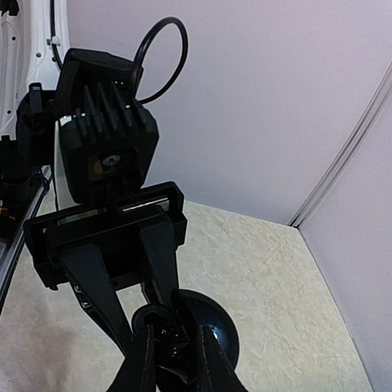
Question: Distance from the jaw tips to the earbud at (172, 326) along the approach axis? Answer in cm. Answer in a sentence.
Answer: The axial distance from the jaws to the earbud at (172, 326) is 1.2cm.

